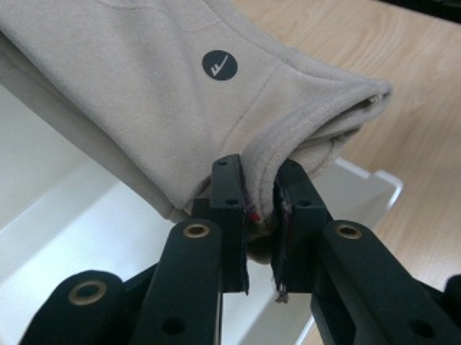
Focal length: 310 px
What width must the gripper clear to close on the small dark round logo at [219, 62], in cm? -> roughly 1.8 centimeters
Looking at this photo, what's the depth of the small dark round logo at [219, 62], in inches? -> The depth is 6.6 inches.
